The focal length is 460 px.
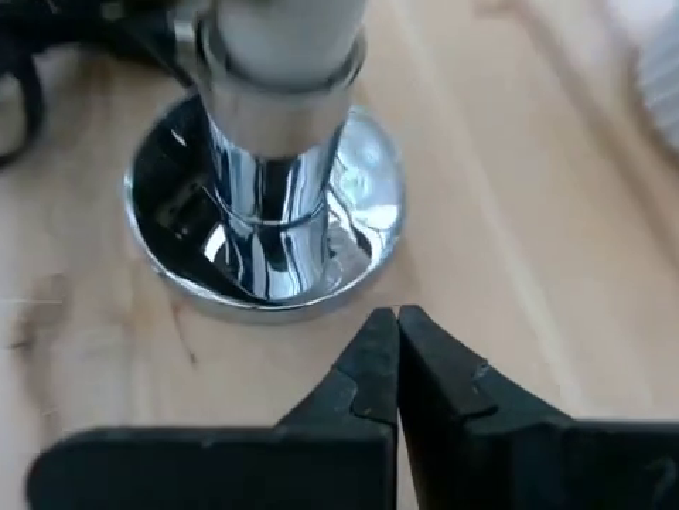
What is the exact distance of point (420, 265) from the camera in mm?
174

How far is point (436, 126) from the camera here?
20.3 cm

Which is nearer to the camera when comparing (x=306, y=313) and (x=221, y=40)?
(x=221, y=40)

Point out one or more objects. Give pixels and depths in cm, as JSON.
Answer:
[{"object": "chrome fitting", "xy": [263, 199], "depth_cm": 13.2}]

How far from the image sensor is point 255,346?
155mm

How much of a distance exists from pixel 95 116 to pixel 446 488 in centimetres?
18.9

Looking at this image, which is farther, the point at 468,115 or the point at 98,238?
the point at 468,115

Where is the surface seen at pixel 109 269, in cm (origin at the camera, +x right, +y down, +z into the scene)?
(-8.0, 0.5, 16.1)

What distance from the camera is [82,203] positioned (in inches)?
6.72

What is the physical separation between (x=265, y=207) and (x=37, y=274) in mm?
87

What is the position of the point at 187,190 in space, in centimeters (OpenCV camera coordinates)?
(-5.3, -2.2, 16.0)

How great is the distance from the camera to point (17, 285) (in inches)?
6.14

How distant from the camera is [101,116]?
0.614 feet

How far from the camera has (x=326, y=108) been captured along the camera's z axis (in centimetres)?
10.5

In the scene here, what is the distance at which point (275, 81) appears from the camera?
0.097 m

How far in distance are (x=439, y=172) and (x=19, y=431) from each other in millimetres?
173
